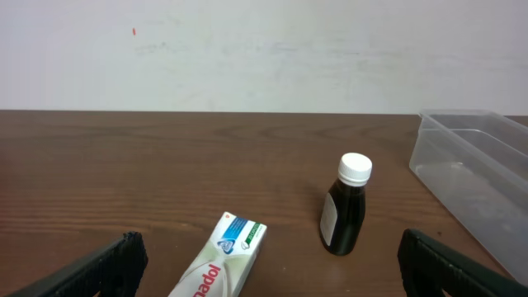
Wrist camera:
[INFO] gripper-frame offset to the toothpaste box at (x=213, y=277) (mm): 46 to the left, 131 down, 89 forward
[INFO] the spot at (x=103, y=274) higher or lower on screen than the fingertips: lower
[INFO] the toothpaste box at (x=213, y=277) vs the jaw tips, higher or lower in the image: lower
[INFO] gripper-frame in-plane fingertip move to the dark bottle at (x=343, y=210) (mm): 77 to the right, 100 down
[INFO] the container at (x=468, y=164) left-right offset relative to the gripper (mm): 245 to the right
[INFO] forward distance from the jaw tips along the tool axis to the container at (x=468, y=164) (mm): 211
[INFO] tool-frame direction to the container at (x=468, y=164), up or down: down
